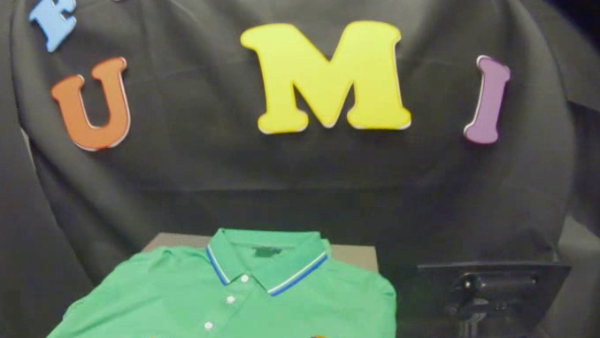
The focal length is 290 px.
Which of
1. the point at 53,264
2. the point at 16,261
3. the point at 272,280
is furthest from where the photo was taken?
the point at 53,264

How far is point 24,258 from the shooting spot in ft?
1.847

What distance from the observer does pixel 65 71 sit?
637mm

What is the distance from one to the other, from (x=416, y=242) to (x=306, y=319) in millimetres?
676

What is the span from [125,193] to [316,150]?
1.992 ft

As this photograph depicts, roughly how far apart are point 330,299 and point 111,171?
2.640 feet

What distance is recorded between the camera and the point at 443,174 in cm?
73.2

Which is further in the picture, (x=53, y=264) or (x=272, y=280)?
(x=53, y=264)

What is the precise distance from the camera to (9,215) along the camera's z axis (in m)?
0.549

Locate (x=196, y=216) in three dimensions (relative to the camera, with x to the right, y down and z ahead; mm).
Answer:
(-307, 156, 795)

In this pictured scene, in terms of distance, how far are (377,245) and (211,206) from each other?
515mm

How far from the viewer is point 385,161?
2.349 ft

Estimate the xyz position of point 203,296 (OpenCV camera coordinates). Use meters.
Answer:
(-0.103, 0.160, 0.271)

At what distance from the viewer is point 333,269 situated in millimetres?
332

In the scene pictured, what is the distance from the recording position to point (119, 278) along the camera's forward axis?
282mm

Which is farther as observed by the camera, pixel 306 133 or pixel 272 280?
pixel 306 133

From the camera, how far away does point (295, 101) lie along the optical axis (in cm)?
65.9

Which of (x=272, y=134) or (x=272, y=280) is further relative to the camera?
(x=272, y=134)

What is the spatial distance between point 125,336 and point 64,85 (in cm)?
90.7

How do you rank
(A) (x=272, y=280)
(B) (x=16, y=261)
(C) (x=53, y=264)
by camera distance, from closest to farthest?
(A) (x=272, y=280) < (B) (x=16, y=261) < (C) (x=53, y=264)

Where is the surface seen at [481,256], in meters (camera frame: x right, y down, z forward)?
(0.661, 0.285, 0.805)

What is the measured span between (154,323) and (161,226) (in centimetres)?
66.0

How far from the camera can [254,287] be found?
293mm
